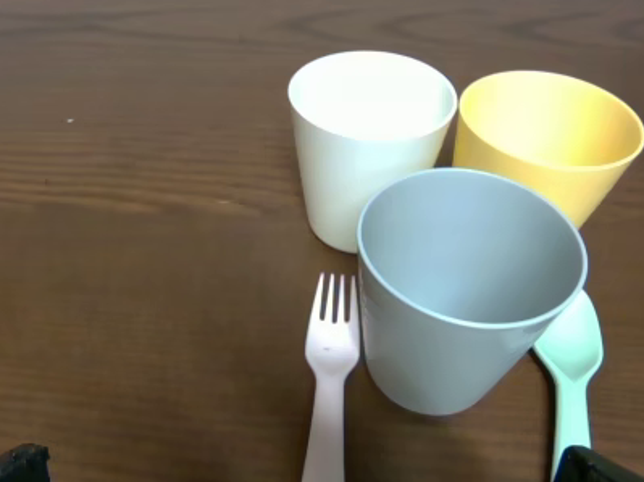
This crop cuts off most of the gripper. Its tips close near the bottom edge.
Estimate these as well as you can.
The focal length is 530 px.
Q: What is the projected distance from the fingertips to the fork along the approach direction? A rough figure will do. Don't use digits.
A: Fifteen centimetres.
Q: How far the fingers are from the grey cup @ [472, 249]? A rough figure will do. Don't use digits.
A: Fifteen centimetres.
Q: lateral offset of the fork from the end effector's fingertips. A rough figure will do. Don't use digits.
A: Right two centimetres.
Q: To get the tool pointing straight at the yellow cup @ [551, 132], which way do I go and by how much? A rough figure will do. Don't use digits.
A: Right thirteen centimetres / up three centimetres.
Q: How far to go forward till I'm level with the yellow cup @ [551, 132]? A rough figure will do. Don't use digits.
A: Twenty centimetres.
